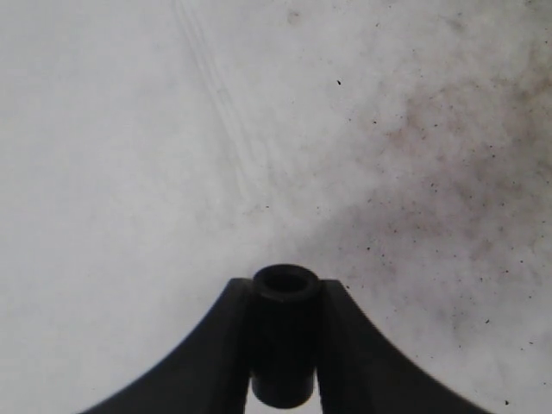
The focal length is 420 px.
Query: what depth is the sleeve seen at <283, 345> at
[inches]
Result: 4.2 in
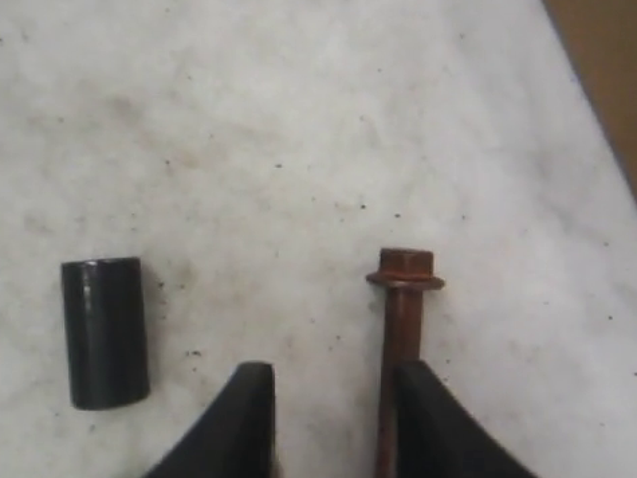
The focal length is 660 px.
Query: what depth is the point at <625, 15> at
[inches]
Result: 6.2 in
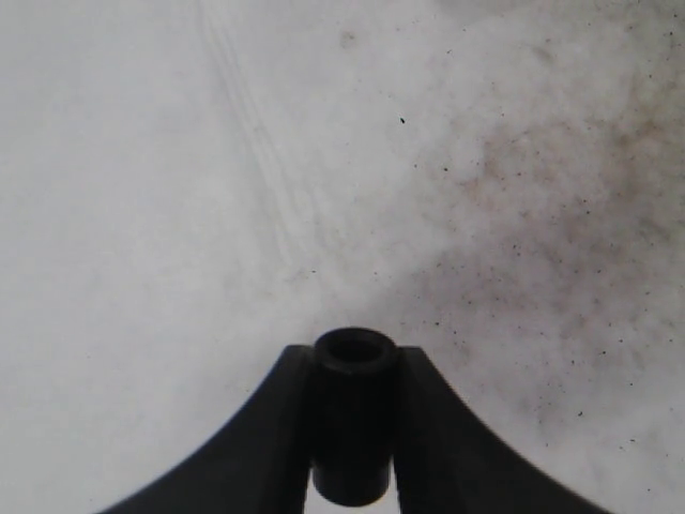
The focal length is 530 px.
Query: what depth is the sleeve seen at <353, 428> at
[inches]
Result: 4.2 in
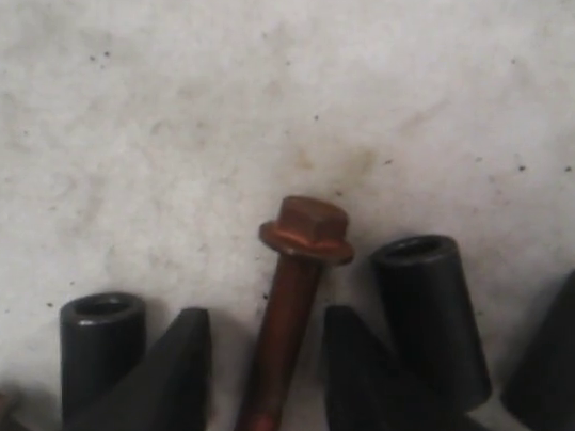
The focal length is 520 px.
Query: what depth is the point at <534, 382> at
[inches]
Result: 4.5 in
